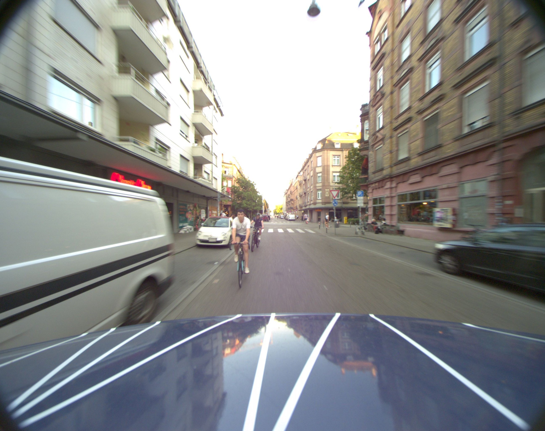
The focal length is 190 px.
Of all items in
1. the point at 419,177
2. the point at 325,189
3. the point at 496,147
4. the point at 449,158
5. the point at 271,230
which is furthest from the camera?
the point at 325,189

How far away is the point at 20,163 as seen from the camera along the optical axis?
5.38 meters

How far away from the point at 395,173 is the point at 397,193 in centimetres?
157

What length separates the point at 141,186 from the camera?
33.2ft

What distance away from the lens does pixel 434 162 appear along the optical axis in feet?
35.6

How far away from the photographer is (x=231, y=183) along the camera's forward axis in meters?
52.0

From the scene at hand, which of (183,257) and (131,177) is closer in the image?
(183,257)

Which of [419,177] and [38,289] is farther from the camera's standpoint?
[419,177]

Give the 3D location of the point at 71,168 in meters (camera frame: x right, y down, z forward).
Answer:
(-7.14, -1.74, 6.75)

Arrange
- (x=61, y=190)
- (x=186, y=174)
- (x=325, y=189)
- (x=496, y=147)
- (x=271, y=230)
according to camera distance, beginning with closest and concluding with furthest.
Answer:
(x=61, y=190) < (x=496, y=147) < (x=186, y=174) < (x=271, y=230) < (x=325, y=189)

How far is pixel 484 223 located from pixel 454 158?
342 centimetres

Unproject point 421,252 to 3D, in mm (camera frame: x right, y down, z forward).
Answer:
(6496, 1522, 8411)

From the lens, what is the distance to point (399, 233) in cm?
1400

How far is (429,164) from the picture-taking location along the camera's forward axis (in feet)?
36.2

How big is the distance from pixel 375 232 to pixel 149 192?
16.4 m

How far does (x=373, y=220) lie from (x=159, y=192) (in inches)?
642

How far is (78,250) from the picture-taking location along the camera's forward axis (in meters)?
1.81

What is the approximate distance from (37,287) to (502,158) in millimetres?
12935

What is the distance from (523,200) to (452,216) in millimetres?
2540

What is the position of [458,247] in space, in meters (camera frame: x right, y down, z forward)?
(4.71, 0.76, 4.88)

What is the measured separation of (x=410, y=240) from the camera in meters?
11.8

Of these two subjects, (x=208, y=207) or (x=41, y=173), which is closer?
(x=41, y=173)

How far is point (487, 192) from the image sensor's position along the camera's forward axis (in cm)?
819
